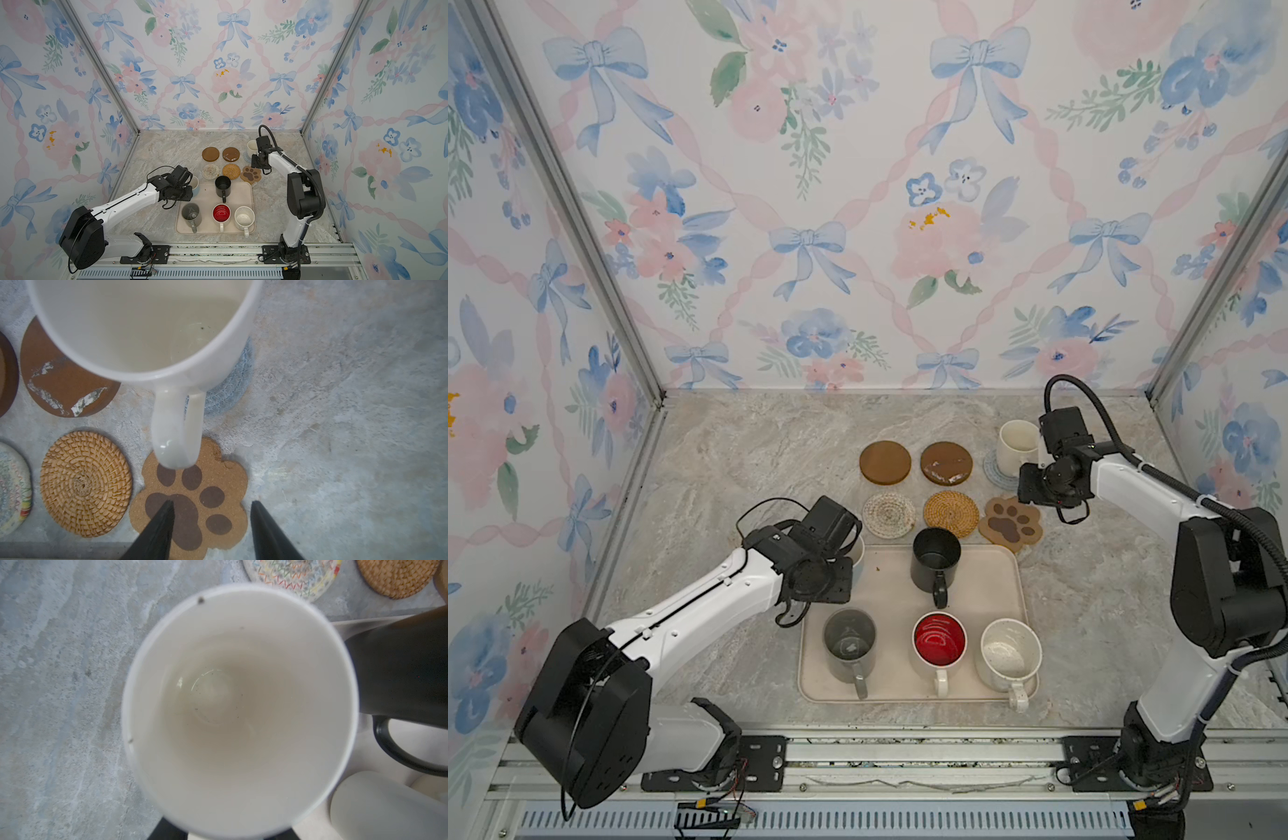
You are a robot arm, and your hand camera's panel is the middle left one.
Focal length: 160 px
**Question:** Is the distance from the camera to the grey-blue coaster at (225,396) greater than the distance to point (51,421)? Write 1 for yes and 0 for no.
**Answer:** 0

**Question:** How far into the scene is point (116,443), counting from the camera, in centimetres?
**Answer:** Around 16.9 cm.

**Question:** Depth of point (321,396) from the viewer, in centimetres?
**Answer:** Around 14.5 cm.

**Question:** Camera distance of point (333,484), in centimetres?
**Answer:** Around 14.7 cm.

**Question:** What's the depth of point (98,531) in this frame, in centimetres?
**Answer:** Around 16.8 cm.

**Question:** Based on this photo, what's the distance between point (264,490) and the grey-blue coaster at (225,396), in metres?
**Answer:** Around 0.094 m.

